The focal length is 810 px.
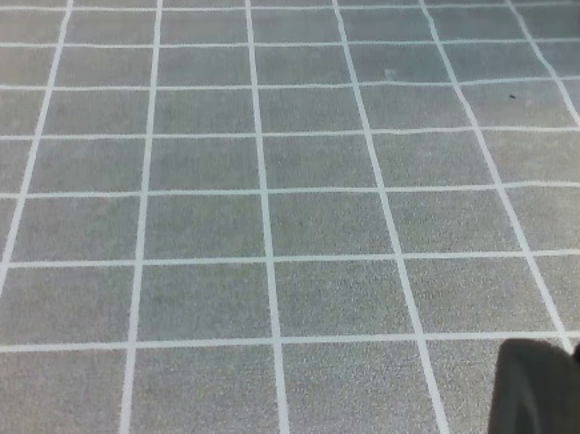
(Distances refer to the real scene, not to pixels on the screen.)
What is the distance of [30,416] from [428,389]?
12.8 cm

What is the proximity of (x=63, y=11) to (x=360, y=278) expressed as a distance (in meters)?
0.253

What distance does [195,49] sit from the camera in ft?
1.383

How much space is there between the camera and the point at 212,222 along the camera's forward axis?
1.055 feet

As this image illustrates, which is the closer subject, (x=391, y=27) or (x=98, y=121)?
(x=98, y=121)

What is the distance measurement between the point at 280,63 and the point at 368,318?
0.175m

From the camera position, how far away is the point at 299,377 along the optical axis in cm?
26.6

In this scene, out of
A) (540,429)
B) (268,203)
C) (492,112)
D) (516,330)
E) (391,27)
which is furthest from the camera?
(391,27)

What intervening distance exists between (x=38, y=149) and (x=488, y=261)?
0.197 meters

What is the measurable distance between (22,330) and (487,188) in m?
0.194

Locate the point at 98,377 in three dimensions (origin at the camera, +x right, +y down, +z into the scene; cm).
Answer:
(-6.3, 5.3, 26.3)

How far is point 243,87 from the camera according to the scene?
397 mm

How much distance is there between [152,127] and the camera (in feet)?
1.214

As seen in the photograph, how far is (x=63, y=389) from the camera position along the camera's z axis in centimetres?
25.9

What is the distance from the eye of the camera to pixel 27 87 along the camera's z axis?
1.282 ft

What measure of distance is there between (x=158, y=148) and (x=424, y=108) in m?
0.127

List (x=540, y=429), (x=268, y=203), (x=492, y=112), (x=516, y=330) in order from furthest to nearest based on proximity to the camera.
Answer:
1. (x=492, y=112)
2. (x=268, y=203)
3. (x=516, y=330)
4. (x=540, y=429)

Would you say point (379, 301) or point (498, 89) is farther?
point (498, 89)

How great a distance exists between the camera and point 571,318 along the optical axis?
29.0 centimetres

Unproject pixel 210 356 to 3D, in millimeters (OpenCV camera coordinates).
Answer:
(-27, 47, 272)

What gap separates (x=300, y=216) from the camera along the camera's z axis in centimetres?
32.7

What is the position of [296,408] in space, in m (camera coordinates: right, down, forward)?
(0.002, 0.061, 0.257)

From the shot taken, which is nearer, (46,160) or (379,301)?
(379,301)
